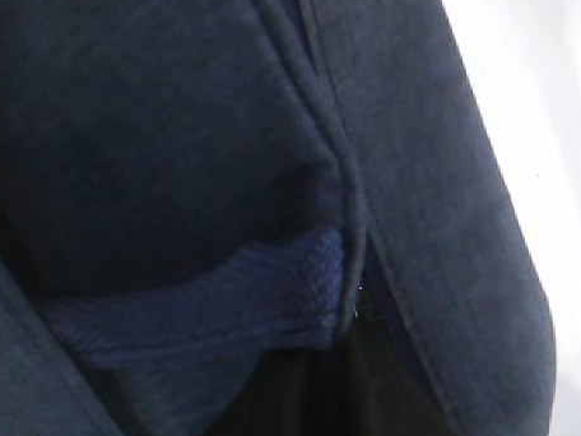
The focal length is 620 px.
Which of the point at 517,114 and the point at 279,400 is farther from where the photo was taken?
the point at 517,114

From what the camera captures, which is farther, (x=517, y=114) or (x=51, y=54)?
(x=517, y=114)

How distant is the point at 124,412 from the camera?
124mm

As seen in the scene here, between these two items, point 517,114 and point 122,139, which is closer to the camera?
point 122,139

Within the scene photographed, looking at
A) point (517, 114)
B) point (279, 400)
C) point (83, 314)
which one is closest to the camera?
point (279, 400)

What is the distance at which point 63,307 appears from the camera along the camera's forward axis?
12.4 cm

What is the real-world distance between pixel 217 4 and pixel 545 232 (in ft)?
1.282

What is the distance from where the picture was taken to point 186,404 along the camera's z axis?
4.87 inches

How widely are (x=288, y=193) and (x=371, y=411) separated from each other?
4.5 cm

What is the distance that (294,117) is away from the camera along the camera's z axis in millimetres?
113

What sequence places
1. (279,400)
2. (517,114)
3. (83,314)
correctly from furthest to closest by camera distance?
(517,114) → (83,314) → (279,400)

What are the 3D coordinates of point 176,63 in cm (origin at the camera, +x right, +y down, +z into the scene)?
(-2.1, -2.8, 11.4)

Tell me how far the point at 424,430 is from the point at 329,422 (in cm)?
2.3

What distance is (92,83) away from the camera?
116 millimetres

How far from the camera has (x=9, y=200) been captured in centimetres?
12.5

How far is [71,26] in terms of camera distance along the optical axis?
11.4 cm

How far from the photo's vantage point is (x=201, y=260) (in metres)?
0.122

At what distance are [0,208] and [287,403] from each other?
0.238 ft

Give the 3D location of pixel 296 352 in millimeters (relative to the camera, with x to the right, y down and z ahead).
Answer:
(1, 22, 104)

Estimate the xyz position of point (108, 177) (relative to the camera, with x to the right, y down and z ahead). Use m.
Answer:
(-0.034, -0.008, 0.120)

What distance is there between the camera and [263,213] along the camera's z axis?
0.388 ft

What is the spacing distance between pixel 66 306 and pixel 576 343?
0.415 metres
